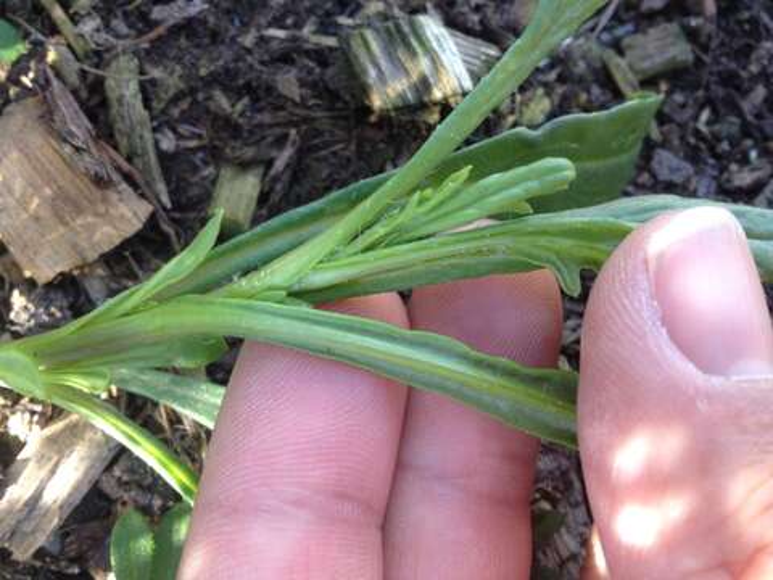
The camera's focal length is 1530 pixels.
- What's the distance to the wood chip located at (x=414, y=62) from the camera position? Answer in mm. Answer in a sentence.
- The z-distance from the camera to the wood chip located at (x=414, y=62) is 270 mm.
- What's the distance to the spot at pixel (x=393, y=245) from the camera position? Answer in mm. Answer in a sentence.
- The z-distance from the camera to the spot at pixel (x=393, y=245) is 229 mm.
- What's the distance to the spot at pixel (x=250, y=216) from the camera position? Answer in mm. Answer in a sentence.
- The z-distance from the camera to the spot at pixel (x=250, y=216) is 269 mm.
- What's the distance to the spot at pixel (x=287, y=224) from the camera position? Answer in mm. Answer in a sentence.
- The z-distance from the camera to the spot at pixel (x=287, y=224) is 237 mm.
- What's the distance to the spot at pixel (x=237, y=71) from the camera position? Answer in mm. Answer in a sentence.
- The z-distance from the camera to the spot at pixel (x=237, y=71) is 276 mm.
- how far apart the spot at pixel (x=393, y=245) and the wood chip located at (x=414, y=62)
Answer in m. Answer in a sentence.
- The Euclidean distance from the spot at pixel (x=393, y=245) to the wood chip located at (x=414, y=62) measures 0.053 m.
